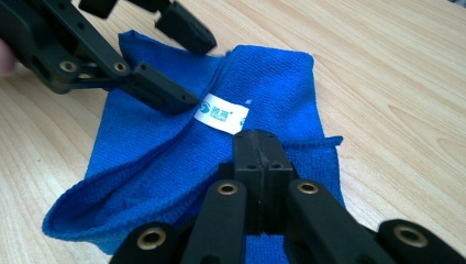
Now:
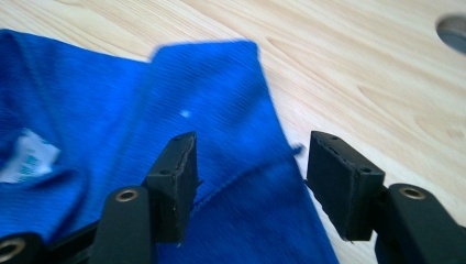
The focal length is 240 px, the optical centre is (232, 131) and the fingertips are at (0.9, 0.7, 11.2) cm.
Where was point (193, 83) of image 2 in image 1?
[259, 78]
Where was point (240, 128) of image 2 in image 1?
[289, 119]
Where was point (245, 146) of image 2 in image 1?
[292, 133]
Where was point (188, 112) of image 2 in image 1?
[251, 100]
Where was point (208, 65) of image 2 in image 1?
[272, 66]
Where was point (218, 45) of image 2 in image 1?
[282, 52]
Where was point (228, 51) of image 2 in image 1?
[290, 58]
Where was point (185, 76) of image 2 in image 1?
[253, 72]
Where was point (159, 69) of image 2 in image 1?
[235, 63]
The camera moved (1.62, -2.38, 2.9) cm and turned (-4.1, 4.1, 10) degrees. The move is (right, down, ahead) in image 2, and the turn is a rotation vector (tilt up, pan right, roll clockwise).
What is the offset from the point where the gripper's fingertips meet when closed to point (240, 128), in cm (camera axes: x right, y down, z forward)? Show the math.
Match in image 1: (289, 119)
Lens distortion: small
Corrected for the turn = (289, 119) rotated by (4.1, -4.1, -10) degrees = (267, 94)
Shift in y = 94 - 128 = -34 px
Pixels from centre = 94 - 131 = -37 px
Depth = (focal length * move down - pixels from centre * move ahead) / shift = (240 * (-2.38) - (-37) * 2.9) / (-34) = (-571.2 - (-107.3)) / (-34) = -463.9 / (-34) = 13.6 cm
Right of the camera = (x - centre x) * depth / focal length = (240 - 232) * 13.6 / 240 = 0.5 cm
Down from the camera = (y - centre y) * depth / focal length = (128 - 131) * 13.6 / 240 = -0.2 cm
From the fingertips = (right, down, depth) - fingertips = (0.5, -0.2, 13.6) - (0.9, 0.7, 11.2) = (-0.4, -0.9, 2.4) cm
Is that point where the fingertips would close? no
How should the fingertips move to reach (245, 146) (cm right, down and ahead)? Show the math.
Match in image 1: (292, 133)
Lens distortion: small
Corrected for the turn = (292, 133) rotated by (4.1, -4.1, -10) degrees = (272, 107)
Shift in y = 107 - 146 = -39 px
Pixels from centre = 107 - 131 = -24 px
Depth = (focal length * move down - pixels from centre * move ahead) / shift = (240 * (-2.38) - (-24) * 2.9) / (-39) = (-571.2 - (-69.6)) / (-39) = -501.6 / (-39) = 12.9 cm
Right of the camera = (x - centre x) * depth / focal length = (245 - 232) * 12.9 / 240 = 0.7 cm
Down from the camera = (y - centre y) * depth / focal length = (146 - 131) * 12.9 / 240 = 0.8 cm
From the fingertips = (right, down, depth) - fingertips = (0.7, 0.8, 12.9) - (0.9, 0.7, 11.2) = (-0.2, 0.1, 1.7) cm
Is that point where the fingertips would close? maybe
